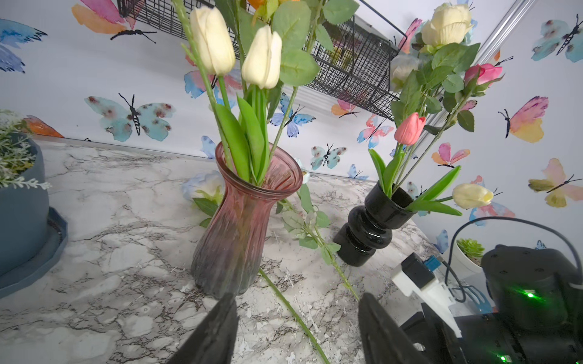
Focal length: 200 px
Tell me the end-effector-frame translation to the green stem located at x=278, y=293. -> Left by 2.7 cm / down by 21.9 cm / forward by 16.7 cm.
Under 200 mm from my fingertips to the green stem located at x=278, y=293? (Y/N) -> N.
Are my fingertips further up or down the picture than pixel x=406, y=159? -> Down.
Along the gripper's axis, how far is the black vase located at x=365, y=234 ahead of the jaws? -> 28.1 cm.
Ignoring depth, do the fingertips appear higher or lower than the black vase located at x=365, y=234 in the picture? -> Lower.
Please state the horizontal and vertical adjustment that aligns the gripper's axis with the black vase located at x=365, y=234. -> Right by 15.1 cm / down by 19.5 cm.
